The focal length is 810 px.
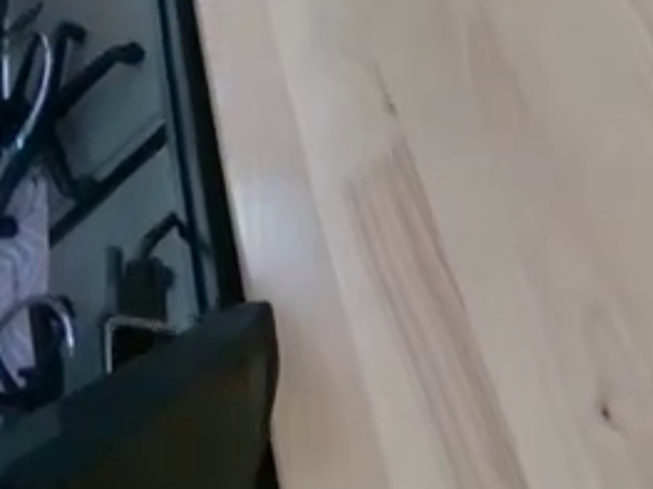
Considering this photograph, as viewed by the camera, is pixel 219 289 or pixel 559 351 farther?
pixel 219 289

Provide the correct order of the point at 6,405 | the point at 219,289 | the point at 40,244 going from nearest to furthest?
1. the point at 219,289
2. the point at 6,405
3. the point at 40,244

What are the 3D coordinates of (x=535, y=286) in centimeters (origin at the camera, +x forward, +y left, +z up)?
(24.1, -6.4, -1.3)

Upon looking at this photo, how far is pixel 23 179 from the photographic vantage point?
2394 mm

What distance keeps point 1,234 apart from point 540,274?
2283 millimetres

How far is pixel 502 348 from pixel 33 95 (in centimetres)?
232.1

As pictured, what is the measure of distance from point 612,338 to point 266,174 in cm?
18.1

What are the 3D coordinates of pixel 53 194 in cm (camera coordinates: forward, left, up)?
(232.8, 71.7, 13.7)

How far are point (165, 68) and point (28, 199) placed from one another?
6.844ft

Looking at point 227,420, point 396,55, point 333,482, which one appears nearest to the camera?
point 227,420

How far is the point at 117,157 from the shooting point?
2.16 metres

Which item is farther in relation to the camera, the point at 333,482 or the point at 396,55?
the point at 396,55

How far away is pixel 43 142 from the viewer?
2.39 metres

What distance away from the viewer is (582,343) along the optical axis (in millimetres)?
224

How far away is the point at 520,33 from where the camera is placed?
0.27 m

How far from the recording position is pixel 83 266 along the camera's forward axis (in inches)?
82.81

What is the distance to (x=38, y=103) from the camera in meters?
2.34

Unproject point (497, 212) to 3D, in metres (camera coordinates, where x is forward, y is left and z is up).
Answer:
(0.260, -0.056, 0.011)

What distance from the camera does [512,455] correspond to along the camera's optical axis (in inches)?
9.10

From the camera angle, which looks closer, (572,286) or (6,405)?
(572,286)

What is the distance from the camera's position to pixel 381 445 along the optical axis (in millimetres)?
267

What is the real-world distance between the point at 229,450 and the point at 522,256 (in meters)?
0.17
